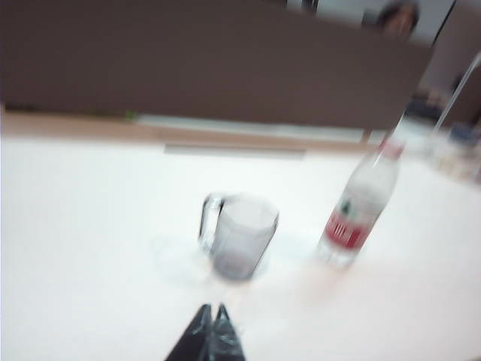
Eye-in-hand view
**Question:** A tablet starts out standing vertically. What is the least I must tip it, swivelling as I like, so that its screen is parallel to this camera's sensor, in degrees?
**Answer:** 30

